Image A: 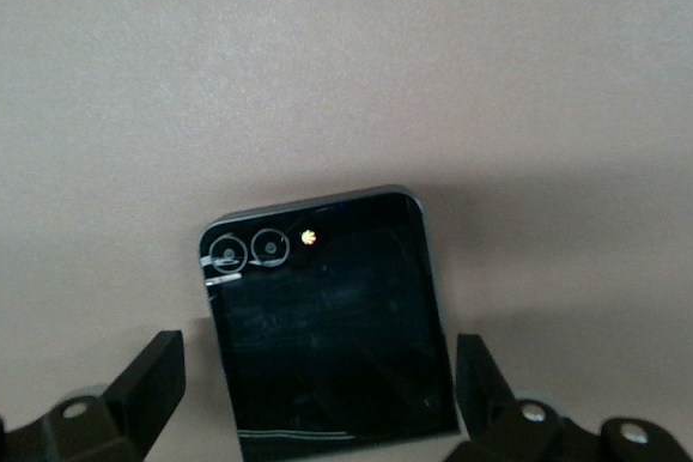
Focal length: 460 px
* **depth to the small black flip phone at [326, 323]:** 14.0cm
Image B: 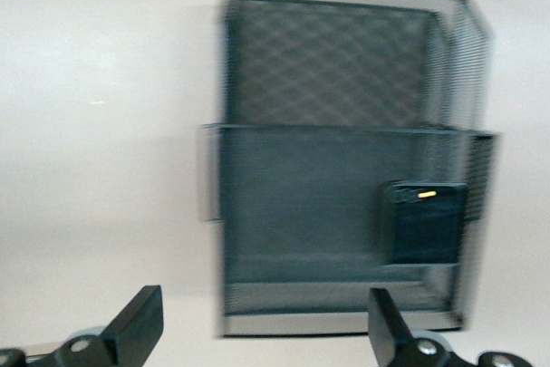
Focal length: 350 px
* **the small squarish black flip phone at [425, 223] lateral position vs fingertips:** Right by 14.0cm
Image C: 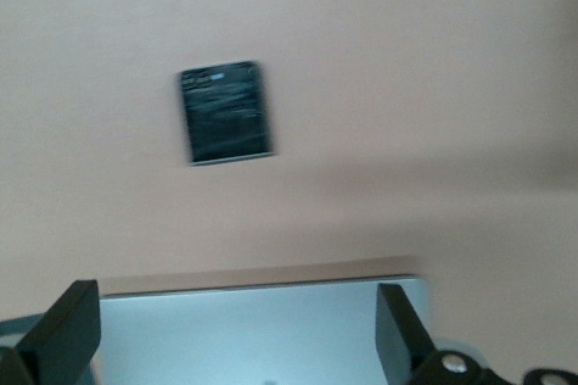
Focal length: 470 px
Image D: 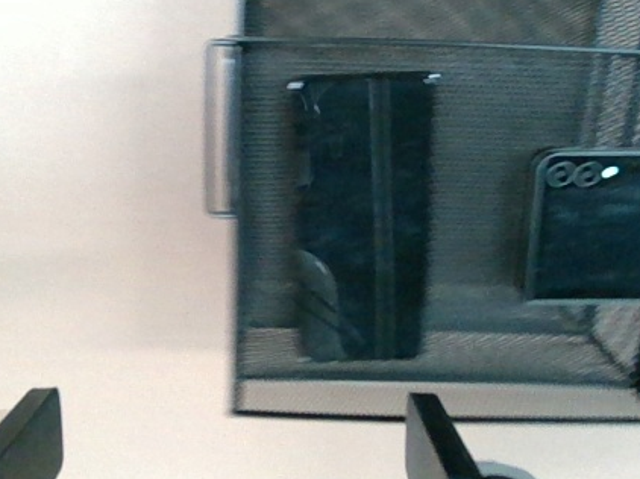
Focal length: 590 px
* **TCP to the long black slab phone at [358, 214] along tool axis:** 14.4cm
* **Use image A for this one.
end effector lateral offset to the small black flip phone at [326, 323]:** Right by 0.2cm
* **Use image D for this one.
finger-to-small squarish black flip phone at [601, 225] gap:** 23.6cm
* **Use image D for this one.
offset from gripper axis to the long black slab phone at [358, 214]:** Right by 5.3cm and up by 3.2cm
